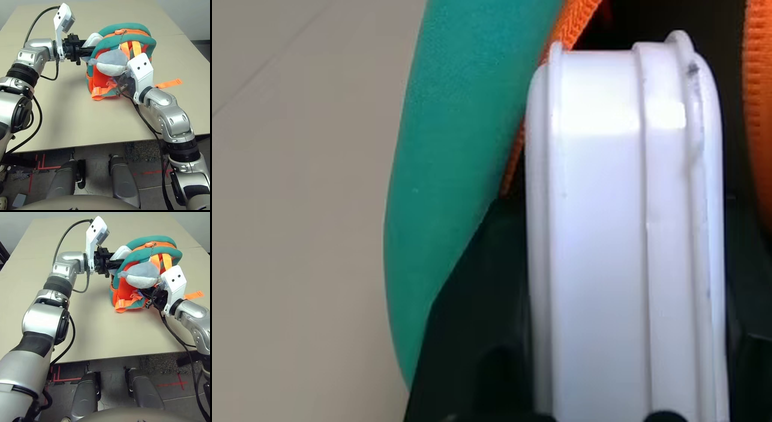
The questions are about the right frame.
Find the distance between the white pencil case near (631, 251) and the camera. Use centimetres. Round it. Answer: It's roughly 8 centimetres from the lens.
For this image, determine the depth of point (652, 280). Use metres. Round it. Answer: Maybe 0.08 metres.
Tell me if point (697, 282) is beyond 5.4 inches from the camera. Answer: No.
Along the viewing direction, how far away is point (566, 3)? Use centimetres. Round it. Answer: I'd estimate 10 centimetres.
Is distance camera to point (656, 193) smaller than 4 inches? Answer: Yes.
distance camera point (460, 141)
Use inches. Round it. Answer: 4 inches from the camera.
